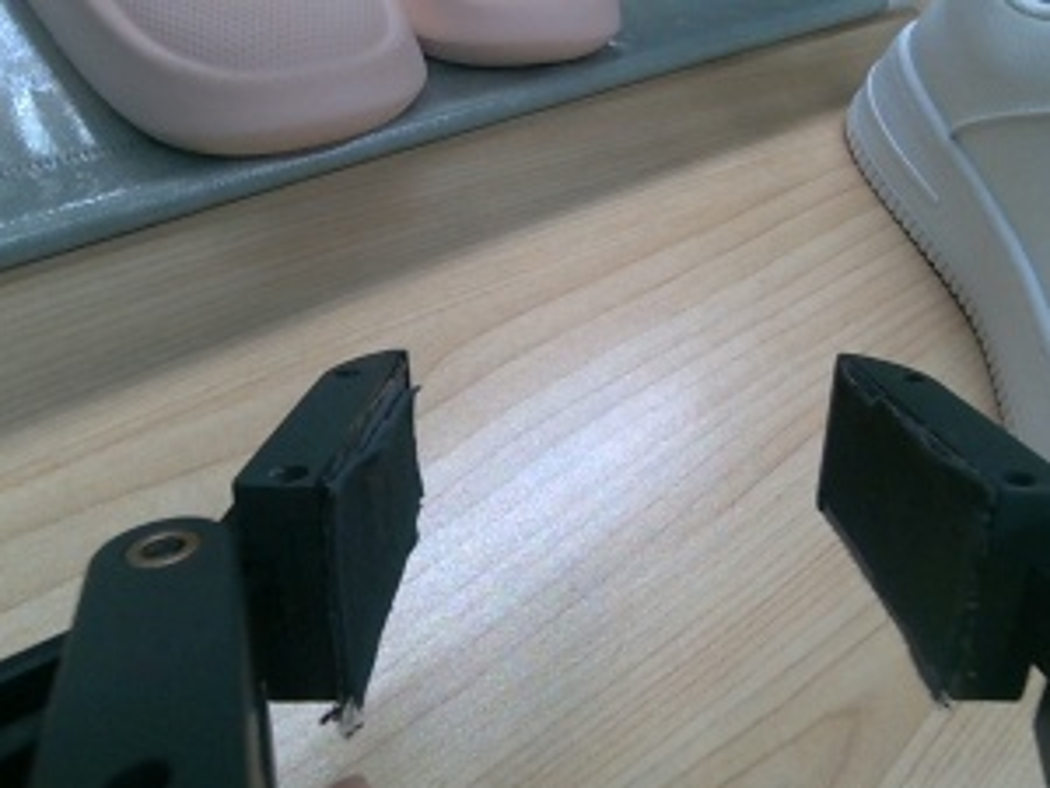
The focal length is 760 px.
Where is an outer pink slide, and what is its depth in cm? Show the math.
Pixel: (243, 78)
Endpoints: (89, 77), (425, 77)
Span in the image = 425 − 89 = 336 px
True span ≈ 8.7 cm
Depth = focal length × true span / span in the image = 760 × 8.7 / 336 = 19.7 cm
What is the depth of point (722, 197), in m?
0.261
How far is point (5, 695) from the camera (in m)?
0.066
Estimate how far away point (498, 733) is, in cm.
15.3
